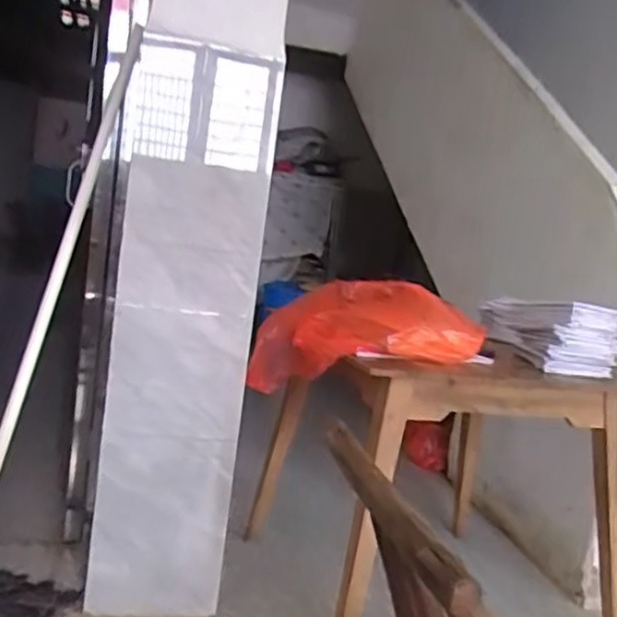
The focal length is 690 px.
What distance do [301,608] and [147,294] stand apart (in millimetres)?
765

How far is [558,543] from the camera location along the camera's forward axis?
5.964 feet

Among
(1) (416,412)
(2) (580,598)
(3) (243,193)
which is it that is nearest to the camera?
(1) (416,412)

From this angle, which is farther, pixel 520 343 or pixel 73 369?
pixel 73 369

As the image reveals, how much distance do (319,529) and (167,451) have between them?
0.568 meters

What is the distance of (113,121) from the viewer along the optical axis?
156.5 cm

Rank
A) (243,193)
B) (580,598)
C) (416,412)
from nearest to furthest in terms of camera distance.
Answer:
(416,412), (243,193), (580,598)

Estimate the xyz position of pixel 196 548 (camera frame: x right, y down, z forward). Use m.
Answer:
(-0.232, 0.499, 1.435)

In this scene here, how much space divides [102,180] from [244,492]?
93.0 cm

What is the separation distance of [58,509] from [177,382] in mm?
701

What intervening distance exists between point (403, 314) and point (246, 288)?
307 mm

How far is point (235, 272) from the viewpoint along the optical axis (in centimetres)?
132.2

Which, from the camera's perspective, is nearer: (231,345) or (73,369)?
(231,345)

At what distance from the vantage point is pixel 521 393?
1.313 meters

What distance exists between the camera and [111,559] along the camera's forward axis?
4.573 ft

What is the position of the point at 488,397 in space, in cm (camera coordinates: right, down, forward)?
(34.1, 17.0, 131.5)

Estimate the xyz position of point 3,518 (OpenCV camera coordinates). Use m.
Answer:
(-0.831, 0.572, 1.867)

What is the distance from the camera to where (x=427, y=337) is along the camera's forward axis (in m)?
1.215

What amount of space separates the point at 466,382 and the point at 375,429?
224 mm

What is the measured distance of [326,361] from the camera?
1.292 meters

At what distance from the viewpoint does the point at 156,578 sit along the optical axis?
4.629ft

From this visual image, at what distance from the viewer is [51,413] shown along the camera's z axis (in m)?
1.875
